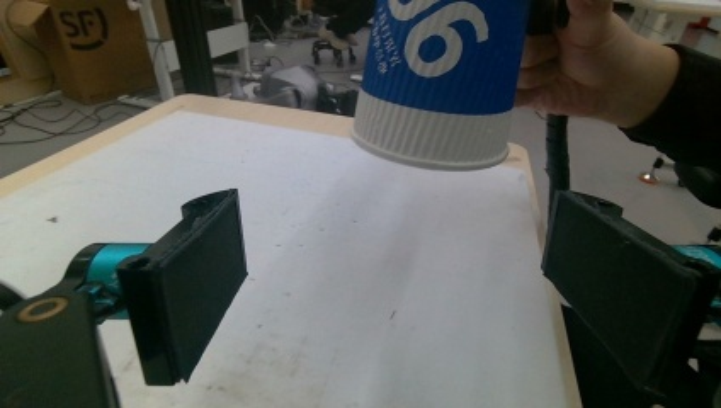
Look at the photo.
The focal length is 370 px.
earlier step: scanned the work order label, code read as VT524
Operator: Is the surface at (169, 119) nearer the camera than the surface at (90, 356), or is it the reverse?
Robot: the surface at (90, 356)
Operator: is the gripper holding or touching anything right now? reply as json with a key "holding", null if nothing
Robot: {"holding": null}
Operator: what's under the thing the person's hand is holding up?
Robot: the white tabletop
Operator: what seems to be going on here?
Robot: someone handing a paper cup to the robot
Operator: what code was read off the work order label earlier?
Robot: VT524
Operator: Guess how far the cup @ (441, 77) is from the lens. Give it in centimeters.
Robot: around 14.4 cm
